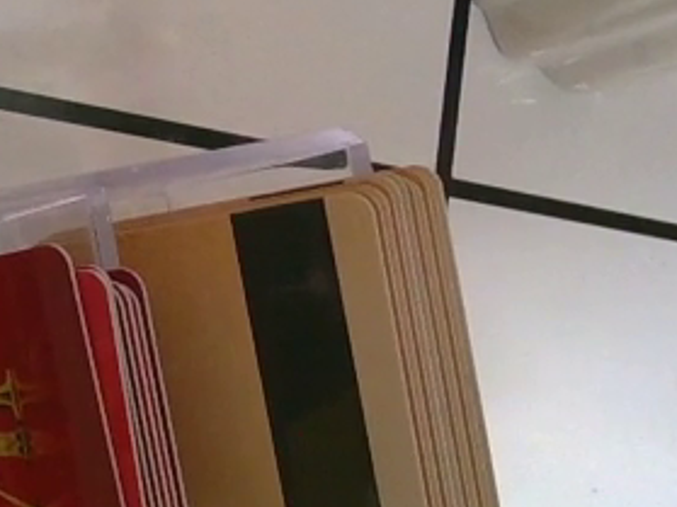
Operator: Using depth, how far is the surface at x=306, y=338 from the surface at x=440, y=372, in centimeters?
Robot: It comes to 1.5 centimeters.
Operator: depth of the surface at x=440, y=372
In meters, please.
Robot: That's 0.107 meters.
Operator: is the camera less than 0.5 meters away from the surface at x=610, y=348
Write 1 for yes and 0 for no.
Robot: 1
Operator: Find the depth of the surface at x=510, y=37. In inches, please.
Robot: About 8.1 inches.
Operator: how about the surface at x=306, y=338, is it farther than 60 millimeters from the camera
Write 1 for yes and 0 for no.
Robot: 1
